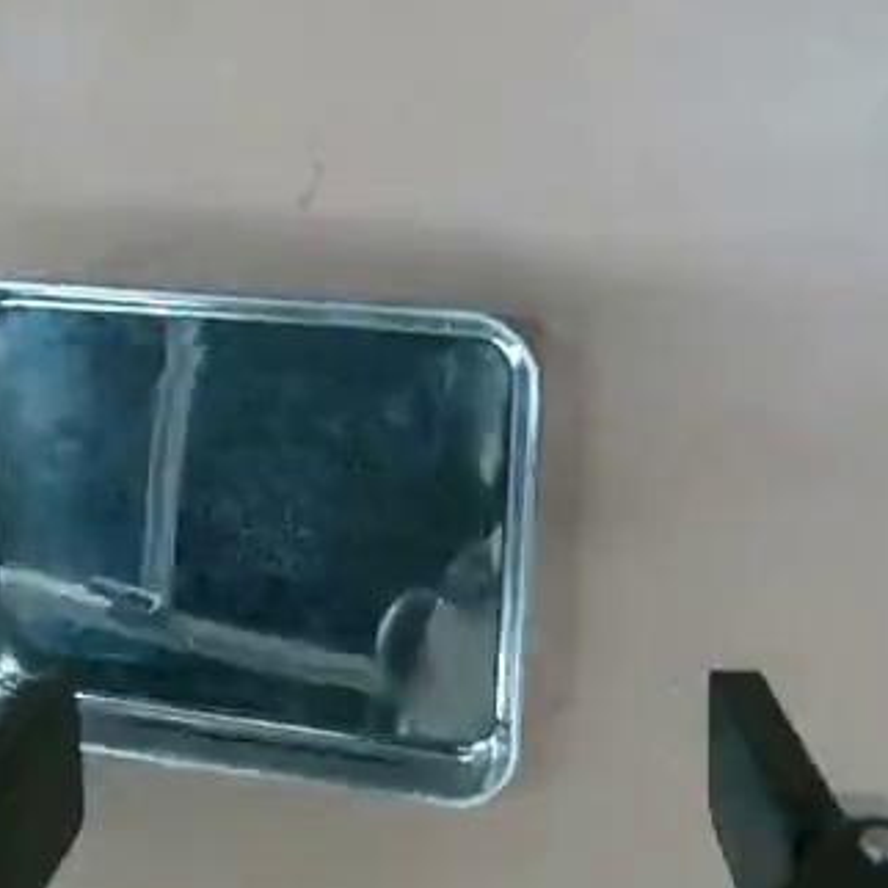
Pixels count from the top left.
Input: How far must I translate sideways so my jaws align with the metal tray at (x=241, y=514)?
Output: 8.7 cm to the left.
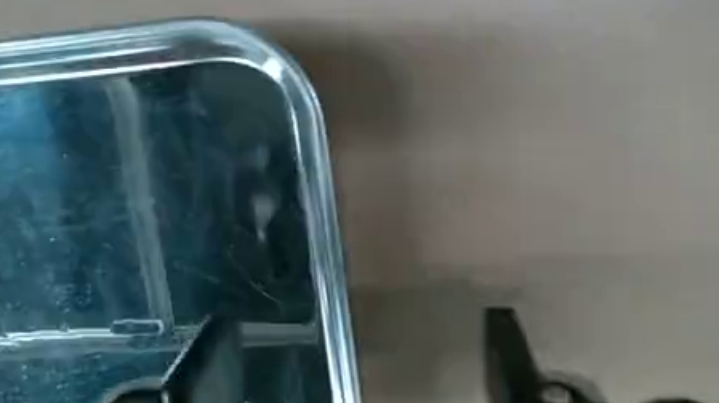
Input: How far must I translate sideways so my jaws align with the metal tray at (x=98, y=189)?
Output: 7.2 cm to the left.
